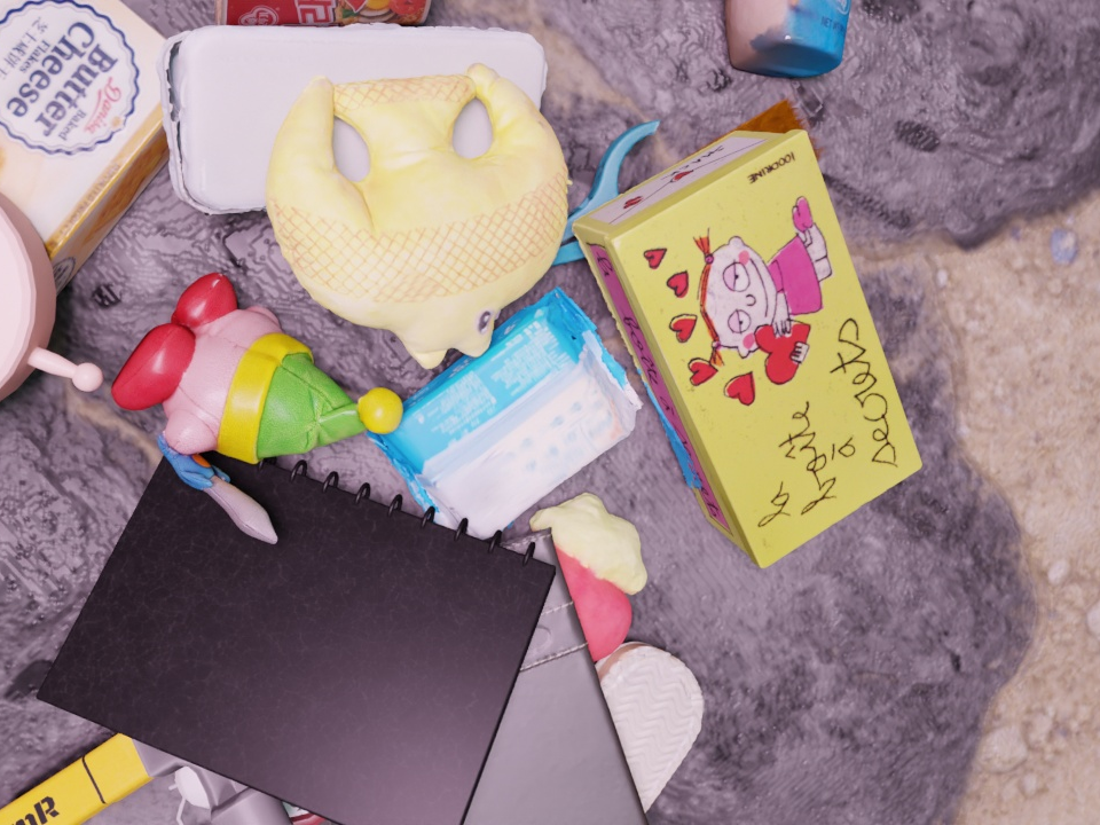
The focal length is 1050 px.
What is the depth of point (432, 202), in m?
0.52
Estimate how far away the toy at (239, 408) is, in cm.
56.2
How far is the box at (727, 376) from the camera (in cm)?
59.9
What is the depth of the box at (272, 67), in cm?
57.0
